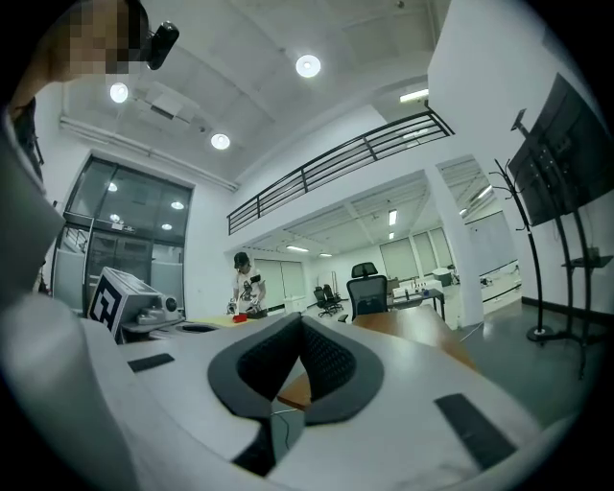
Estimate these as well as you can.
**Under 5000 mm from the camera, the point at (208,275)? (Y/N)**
Y

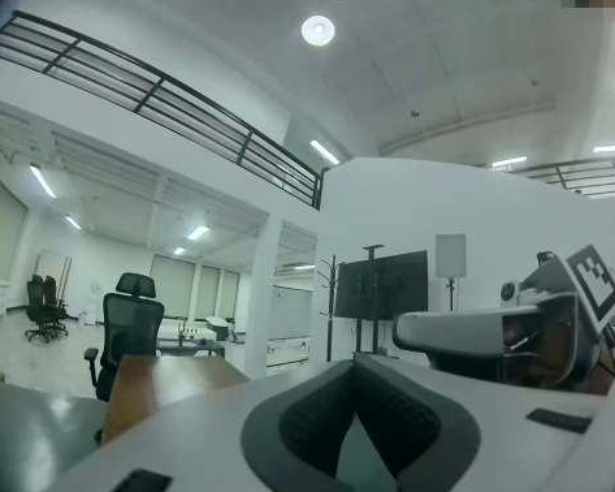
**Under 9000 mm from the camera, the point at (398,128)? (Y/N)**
Y

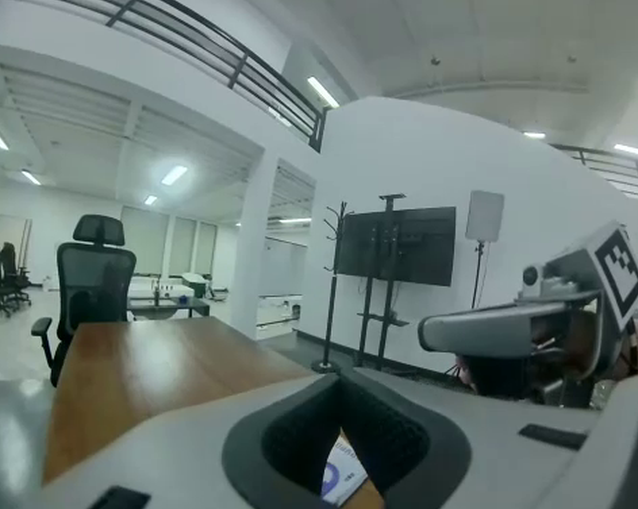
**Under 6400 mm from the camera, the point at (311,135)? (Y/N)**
Y

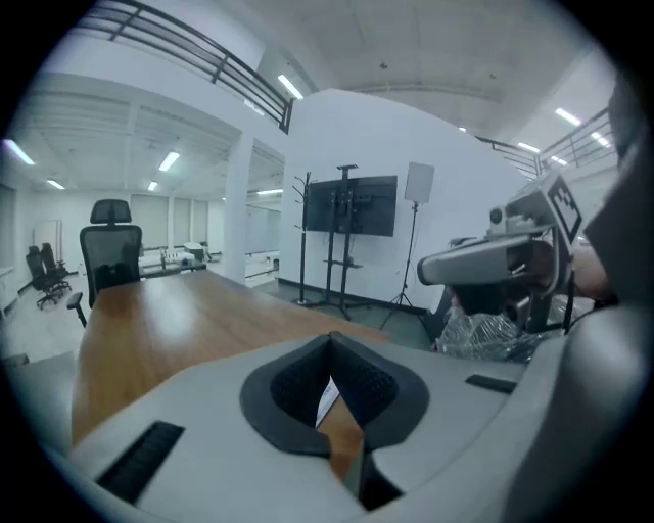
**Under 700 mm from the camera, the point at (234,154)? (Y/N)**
N

